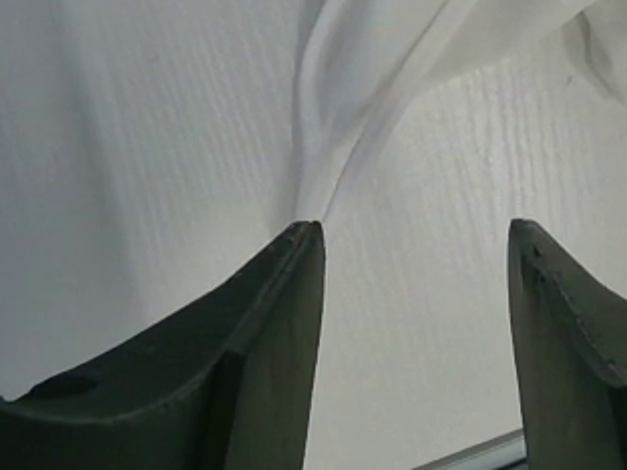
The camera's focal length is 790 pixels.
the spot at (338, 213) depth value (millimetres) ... 269
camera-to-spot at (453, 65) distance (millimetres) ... 258
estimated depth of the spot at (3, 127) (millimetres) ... 244
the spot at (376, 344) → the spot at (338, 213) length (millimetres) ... 50
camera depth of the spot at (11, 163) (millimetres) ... 247
